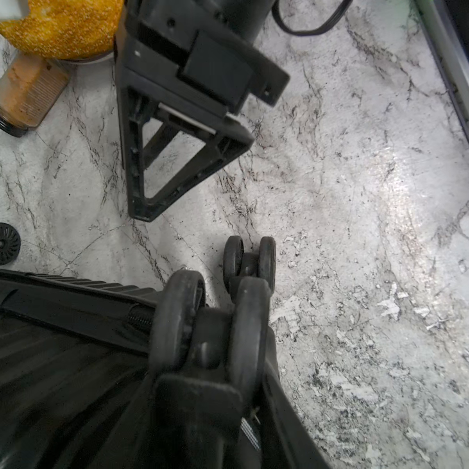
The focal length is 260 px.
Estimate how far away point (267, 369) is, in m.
0.081
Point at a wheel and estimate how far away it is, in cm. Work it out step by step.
Location: (182, 298)
Opposite edges: (154, 316), (190, 328)
Apparent size = √((190 − 154)² + (328 − 316)²) = 38 px
Physical size ≈ 1.3 cm
Distance from the camera = focal length × physical size / apparent size = 260 × 1.3 / 38 = 8.9 cm
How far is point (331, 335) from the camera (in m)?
0.241
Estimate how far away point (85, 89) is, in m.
0.320
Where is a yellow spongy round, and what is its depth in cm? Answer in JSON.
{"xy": [67, 28], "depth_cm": 26.9}
